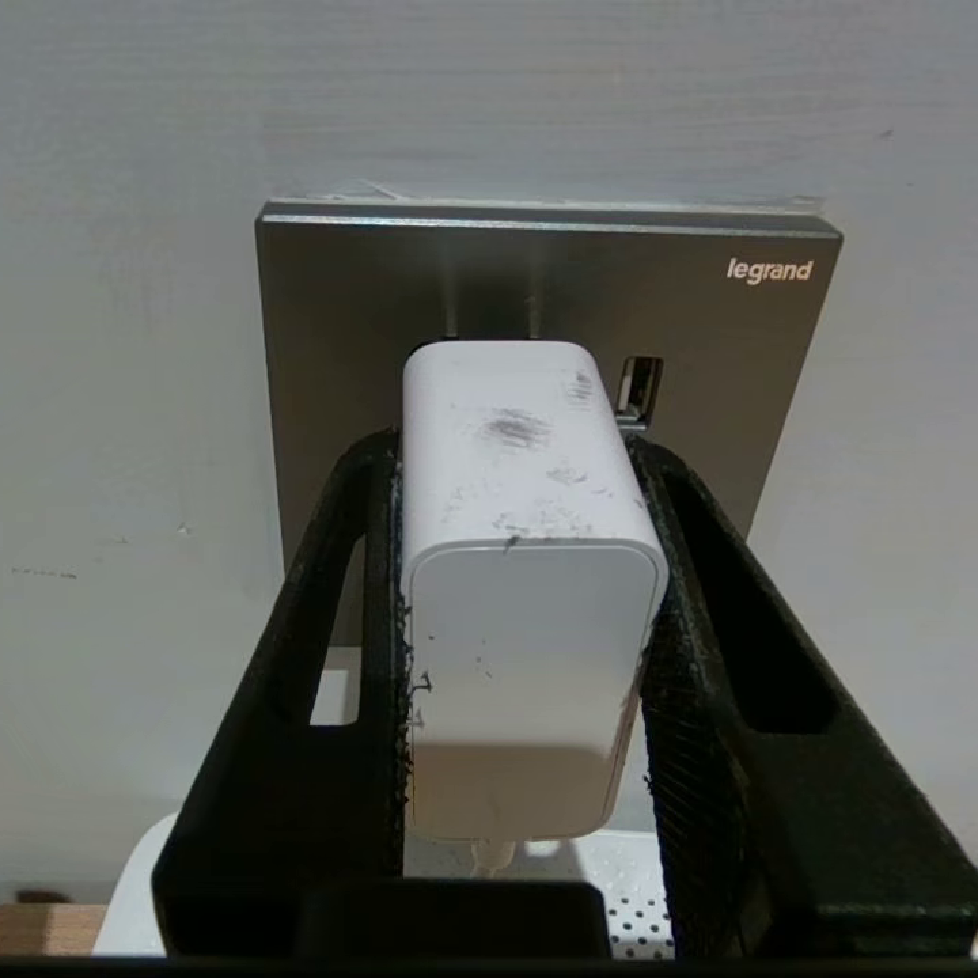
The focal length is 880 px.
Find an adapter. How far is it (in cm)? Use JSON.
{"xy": [526, 583], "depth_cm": 9.7}
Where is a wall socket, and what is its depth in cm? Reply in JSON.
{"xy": [328, 313], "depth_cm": 13.2}
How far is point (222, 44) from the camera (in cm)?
11.8
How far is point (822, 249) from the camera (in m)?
0.127
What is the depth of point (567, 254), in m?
0.127
